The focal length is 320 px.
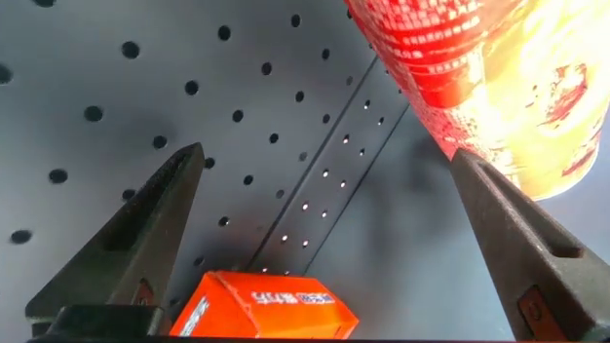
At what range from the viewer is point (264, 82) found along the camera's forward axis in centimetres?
15.1

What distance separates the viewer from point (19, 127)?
9.7cm

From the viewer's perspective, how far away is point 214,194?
157 mm

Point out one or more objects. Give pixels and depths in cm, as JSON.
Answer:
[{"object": "flat orange box", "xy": [263, 307], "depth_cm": 14.2}]

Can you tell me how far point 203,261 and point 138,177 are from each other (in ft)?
0.206

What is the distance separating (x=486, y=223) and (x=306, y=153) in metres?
0.109

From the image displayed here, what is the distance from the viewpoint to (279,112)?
0.164 m

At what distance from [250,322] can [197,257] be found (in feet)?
0.174

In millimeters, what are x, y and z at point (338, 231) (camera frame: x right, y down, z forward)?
(25, 44, 236)

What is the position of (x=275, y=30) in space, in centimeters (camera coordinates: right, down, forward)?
(-1.3, -6.3, 14.4)

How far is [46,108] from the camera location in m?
0.099

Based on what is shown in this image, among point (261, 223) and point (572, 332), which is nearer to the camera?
point (572, 332)

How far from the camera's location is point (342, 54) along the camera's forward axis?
0.581 feet

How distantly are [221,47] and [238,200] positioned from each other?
0.077 m

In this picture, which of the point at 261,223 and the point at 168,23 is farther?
the point at 261,223

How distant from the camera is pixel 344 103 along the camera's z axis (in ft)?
0.639

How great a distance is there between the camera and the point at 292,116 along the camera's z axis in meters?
0.171

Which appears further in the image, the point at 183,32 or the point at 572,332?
the point at 183,32
